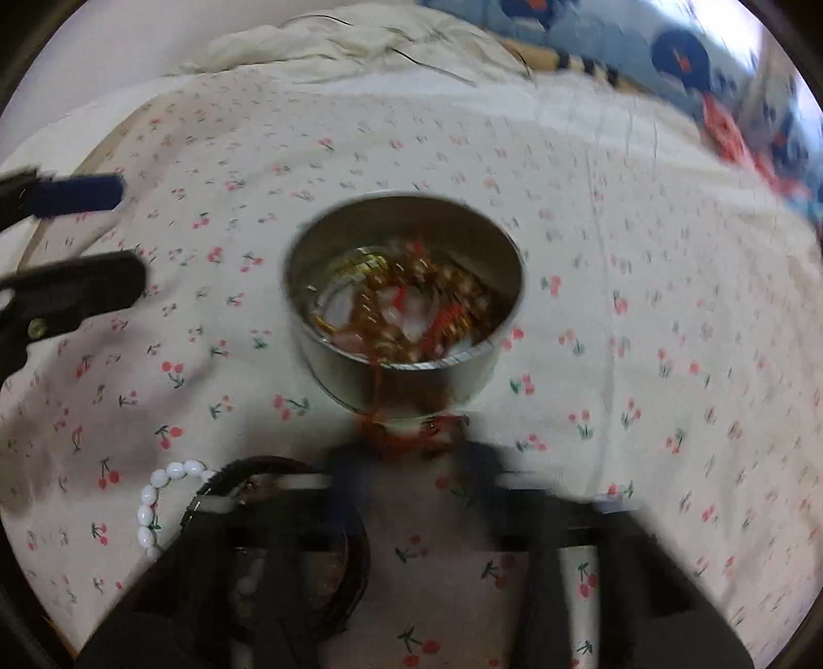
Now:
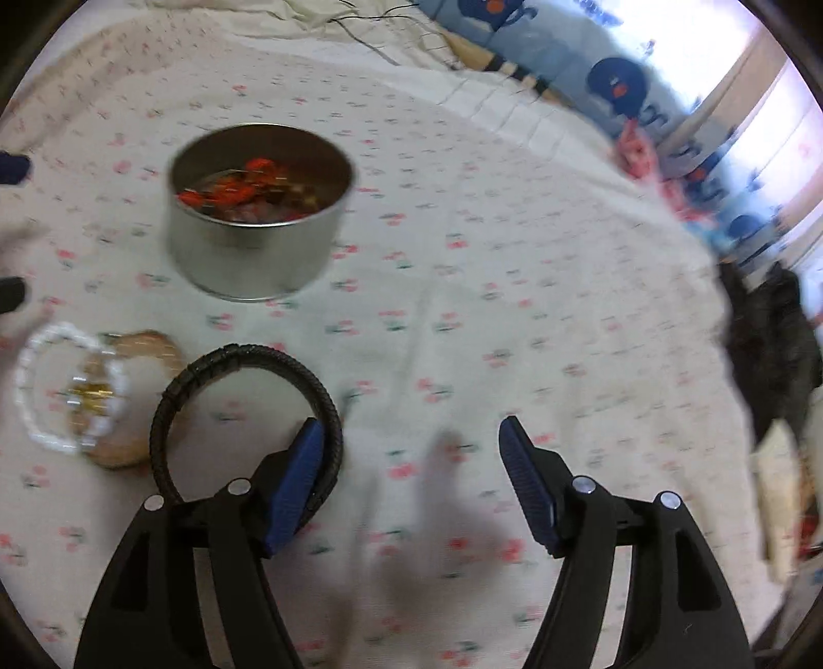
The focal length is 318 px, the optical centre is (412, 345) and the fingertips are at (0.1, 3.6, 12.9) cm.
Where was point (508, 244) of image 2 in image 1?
[661, 290]
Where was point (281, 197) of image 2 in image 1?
[430, 284]
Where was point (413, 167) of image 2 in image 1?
[545, 210]
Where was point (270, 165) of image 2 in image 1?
[406, 247]
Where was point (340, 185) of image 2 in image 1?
[509, 275]
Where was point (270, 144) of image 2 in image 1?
[397, 216]
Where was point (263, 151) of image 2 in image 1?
[388, 224]
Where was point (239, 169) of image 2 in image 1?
[364, 248]
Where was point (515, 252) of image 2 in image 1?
[670, 299]
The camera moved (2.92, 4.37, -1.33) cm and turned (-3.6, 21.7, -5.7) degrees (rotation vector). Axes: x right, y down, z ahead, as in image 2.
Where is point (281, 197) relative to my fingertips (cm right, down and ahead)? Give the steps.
Same point in image 1: (430, 284)
Lens distortion: too large to triangulate
Estimated depth: about 15.4 cm
Right of the camera: about -7.4 cm
Down from the camera: about -8.3 cm
From the fingertips = (right, down, depth) - fingertips = (-7.4, -8.3, 15.4) - (0.1, 3.6, 12.9) = (-7.5, -11.9, 2.5) cm
Between the fingers? no
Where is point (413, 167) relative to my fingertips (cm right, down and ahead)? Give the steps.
Same point in image 1: (545, 210)
Lens distortion: too large to triangulate
Estimated depth: about 25.4 cm
Right of the camera: about 0.0 cm
Down from the camera: about -16.0 cm
From the fingertips = (right, down, depth) - fingertips = (0.0, -16.0, 25.4) - (0.1, 3.6, 12.9) = (-0.1, -19.6, 12.5) cm
Between the fingers? no
